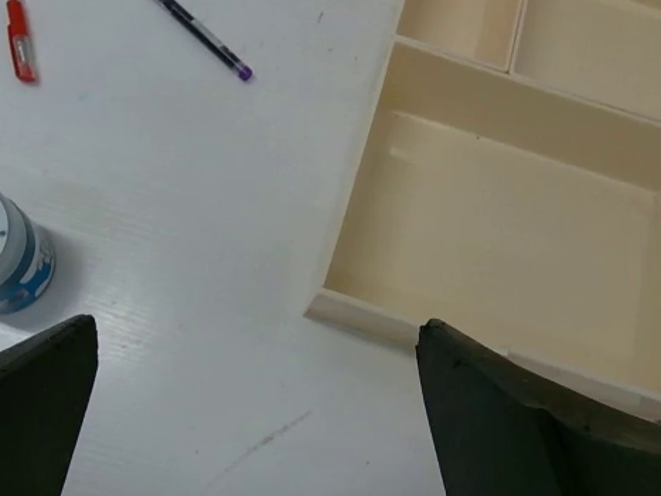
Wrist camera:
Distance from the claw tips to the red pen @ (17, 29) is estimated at 350 millimetres.
